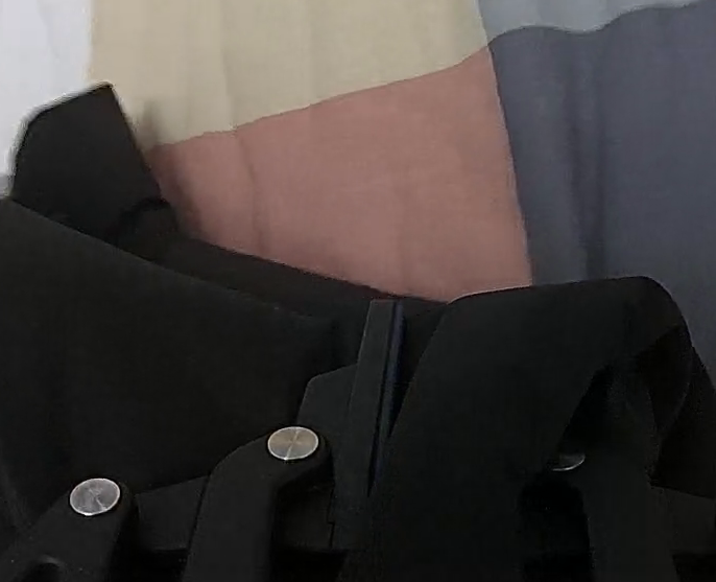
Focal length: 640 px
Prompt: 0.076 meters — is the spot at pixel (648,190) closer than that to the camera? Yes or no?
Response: No.

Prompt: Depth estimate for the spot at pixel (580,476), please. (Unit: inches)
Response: 3.2 inches.

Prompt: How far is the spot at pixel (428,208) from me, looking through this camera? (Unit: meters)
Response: 0.184 meters.

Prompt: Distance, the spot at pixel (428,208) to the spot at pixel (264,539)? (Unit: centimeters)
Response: 12.8 centimeters.

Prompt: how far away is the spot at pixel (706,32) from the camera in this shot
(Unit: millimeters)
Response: 134 millimeters.

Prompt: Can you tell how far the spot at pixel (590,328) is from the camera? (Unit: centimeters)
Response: 9.8 centimeters.

